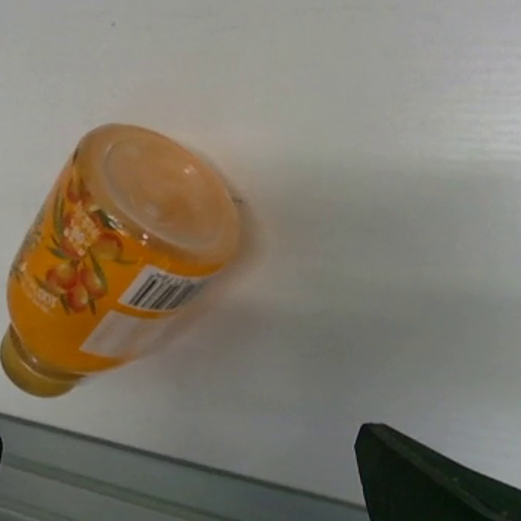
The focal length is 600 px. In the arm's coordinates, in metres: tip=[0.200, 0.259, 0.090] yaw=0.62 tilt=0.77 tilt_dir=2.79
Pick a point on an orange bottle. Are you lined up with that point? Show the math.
Orange bottle: pixel (117, 255)
Where the gripper would land if it went straight down: (299, 351)
Offset right in the picture ≈ -0.037 m
Offset up in the picture ≈ 0.041 m
Picture right, in the arm's axes = (cos(yaw), sin(yaw)) = (cos(0.62), sin(0.62)) = (0.814, 0.581)
Picture up, in the arm's axes = (-sin(yaw), cos(yaw)) = (-0.581, 0.814)
Move = offset right · picture right + offset up · picture up = -0.037 · (0.814, 0.581) + 0.041 · (-0.581, 0.814) = (-0.054, 0.012) m
Goal = tip + move = (0.200, 0.259) + (-0.054, 0.012) = (0.146, 0.271) m
Distance to move = √((-0.054)² + 0.012²) = 0.055 m
Lined up (within 0.02 m)? 0.055 ≥ 0.02, so no
